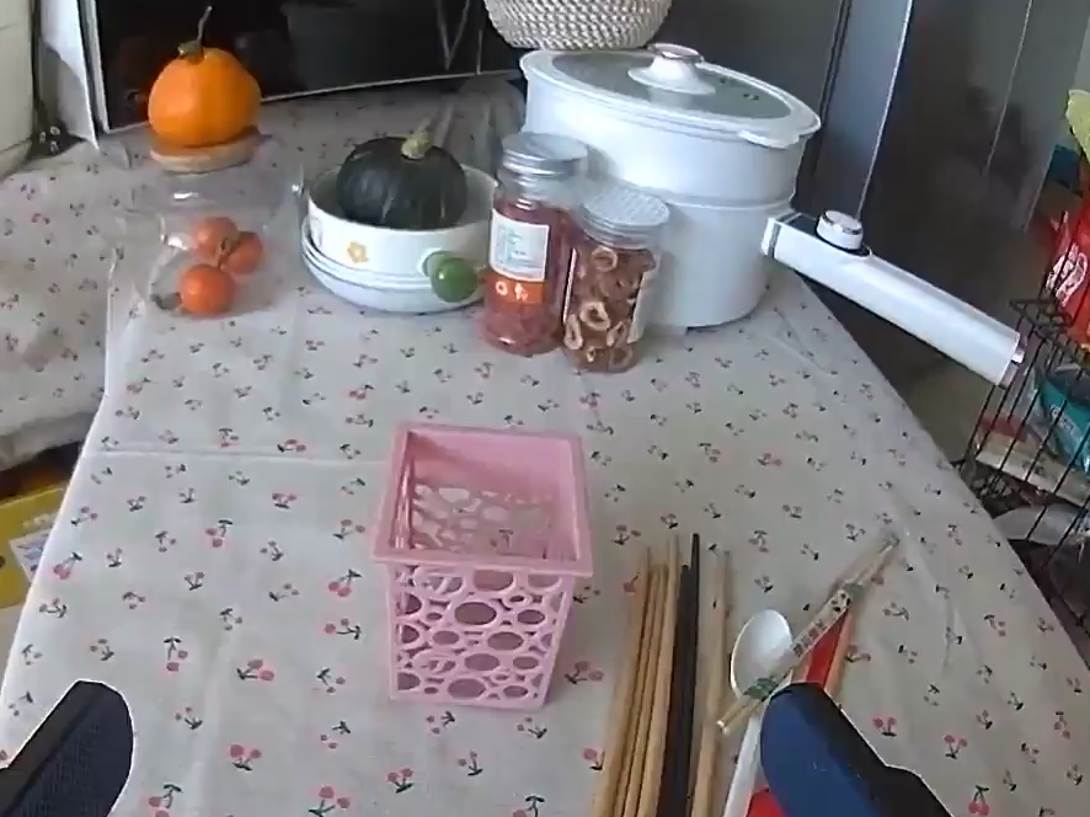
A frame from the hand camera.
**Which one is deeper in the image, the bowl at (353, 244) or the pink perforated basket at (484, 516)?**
Between the pink perforated basket at (484, 516) and the bowl at (353, 244), the one lying at greater depth is the bowl.

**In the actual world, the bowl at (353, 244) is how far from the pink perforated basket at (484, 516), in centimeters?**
The 3D distance between the bowl at (353, 244) and the pink perforated basket at (484, 516) comes to 27.0 centimeters.

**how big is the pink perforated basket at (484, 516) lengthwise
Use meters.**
Taking its longest dimension, the pink perforated basket at (484, 516) measures about 0.118 meters.

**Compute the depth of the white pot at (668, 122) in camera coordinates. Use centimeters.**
The distance between the lens and the white pot at (668, 122) is 43.8 centimeters.

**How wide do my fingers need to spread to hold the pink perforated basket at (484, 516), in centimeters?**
The physical width of the pink perforated basket at (484, 516) comes out to 7.4 centimeters.

